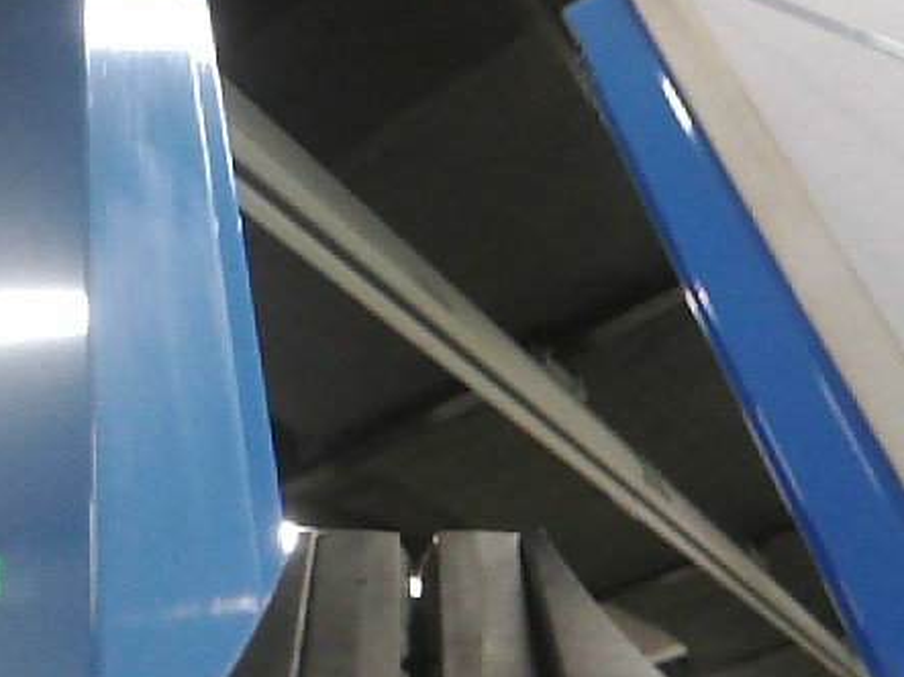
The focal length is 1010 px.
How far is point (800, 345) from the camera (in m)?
0.552
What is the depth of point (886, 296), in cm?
55.1
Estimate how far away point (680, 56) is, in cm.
68.2
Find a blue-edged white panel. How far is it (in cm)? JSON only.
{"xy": [764, 433], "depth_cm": 56.3}
